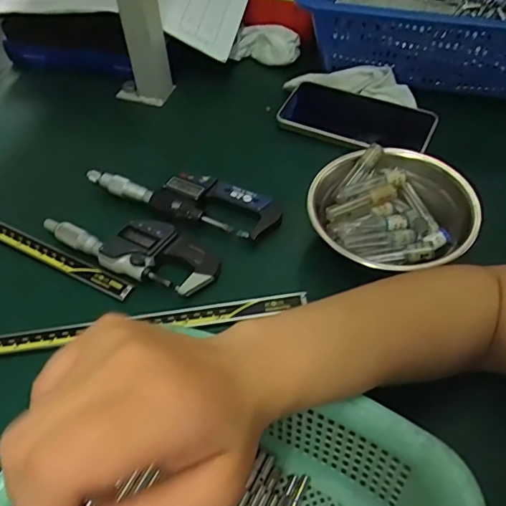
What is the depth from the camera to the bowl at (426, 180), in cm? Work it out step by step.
Opposite edges: (306, 211), (482, 211)
True size across the view ~ 14.1 cm
Apparent size = 482 - 306 = 176 px
Focal length ~ 500 px
Depth = focal length * true size / apparent size = 500 * 14.1 / 176 = 40.1 cm
